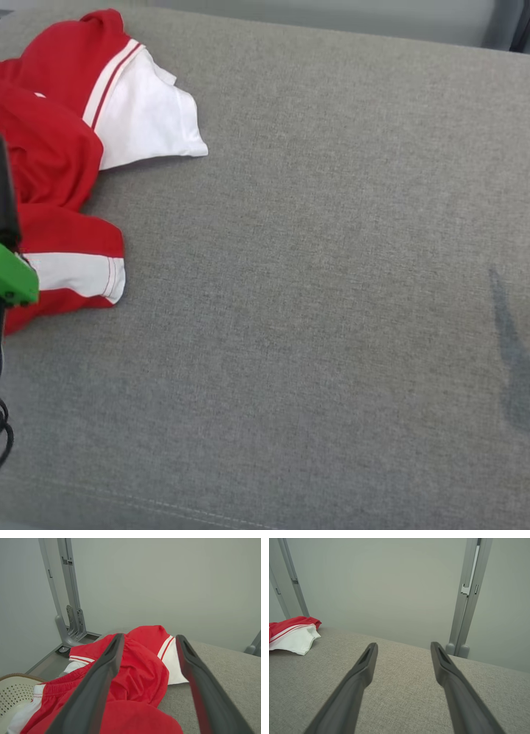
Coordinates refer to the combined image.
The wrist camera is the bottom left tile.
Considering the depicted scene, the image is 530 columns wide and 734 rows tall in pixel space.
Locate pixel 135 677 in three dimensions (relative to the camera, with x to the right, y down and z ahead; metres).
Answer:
(0.008, 0.065, 0.208)

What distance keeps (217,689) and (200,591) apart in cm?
55.0

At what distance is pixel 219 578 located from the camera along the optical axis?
456mm

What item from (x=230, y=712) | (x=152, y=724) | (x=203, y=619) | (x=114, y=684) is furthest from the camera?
(x=203, y=619)

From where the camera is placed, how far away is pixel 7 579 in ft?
1.53

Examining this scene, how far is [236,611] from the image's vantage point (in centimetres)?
50.8

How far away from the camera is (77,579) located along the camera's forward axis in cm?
71.0

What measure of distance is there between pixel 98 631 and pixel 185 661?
0.81 metres

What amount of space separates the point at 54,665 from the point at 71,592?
1.356 feet

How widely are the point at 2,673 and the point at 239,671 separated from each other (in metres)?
0.77

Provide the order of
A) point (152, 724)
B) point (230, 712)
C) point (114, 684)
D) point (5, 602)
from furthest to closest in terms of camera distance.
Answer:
point (5, 602)
point (114, 684)
point (152, 724)
point (230, 712)

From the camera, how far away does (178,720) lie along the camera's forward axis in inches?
7.95

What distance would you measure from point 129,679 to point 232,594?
1.790 feet

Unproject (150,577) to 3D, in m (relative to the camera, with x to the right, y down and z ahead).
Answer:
(0.085, -0.253, 0.556)

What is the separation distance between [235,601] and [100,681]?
0.63 metres

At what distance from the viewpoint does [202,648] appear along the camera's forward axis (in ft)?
1.16

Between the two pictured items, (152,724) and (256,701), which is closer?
(152,724)

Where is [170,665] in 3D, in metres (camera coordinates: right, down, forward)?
(0.080, 0.060, 0.261)

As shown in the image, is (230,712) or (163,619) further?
(163,619)

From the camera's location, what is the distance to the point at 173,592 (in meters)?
0.55

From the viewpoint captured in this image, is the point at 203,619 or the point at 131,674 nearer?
the point at 131,674

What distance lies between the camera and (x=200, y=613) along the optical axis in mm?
560

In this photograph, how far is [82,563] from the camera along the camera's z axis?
652 millimetres
